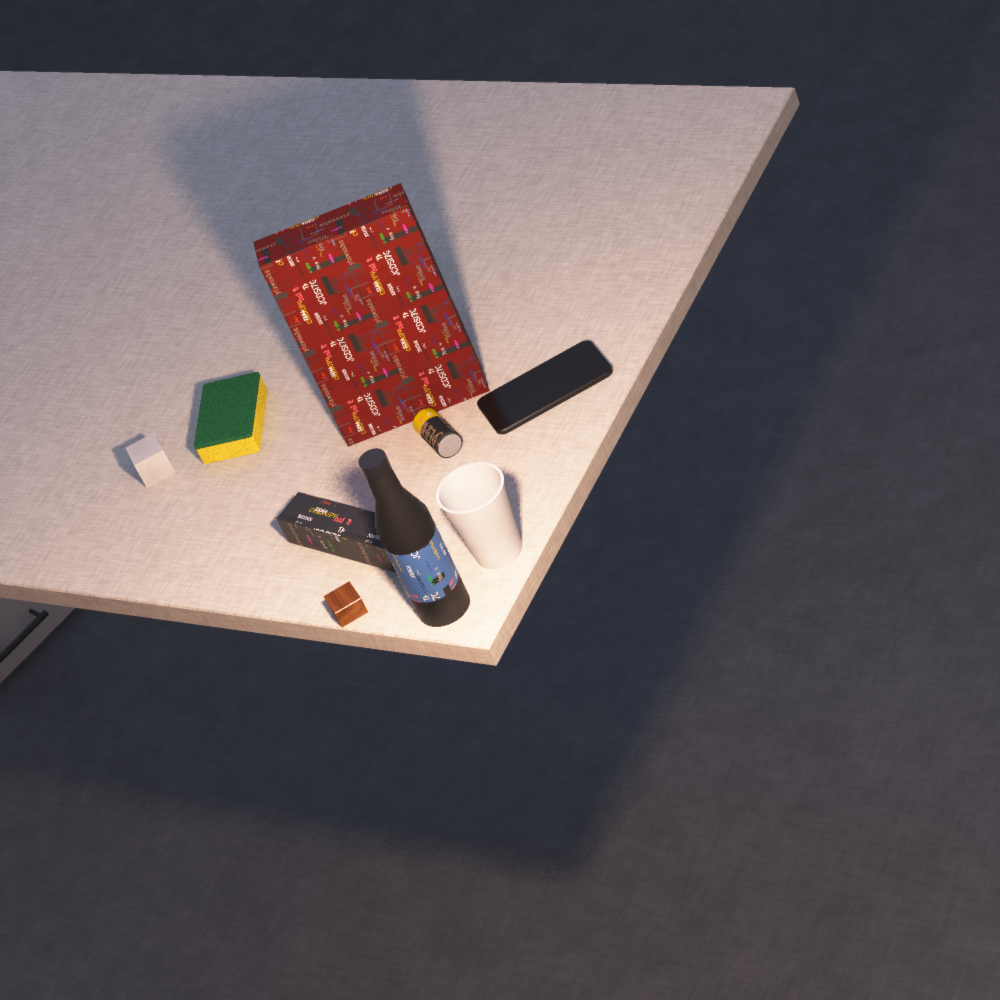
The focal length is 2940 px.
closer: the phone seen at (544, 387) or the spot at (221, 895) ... phone seen at (544, 387)
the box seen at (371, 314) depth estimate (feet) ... 10.9
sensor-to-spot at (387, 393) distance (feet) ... 11.2
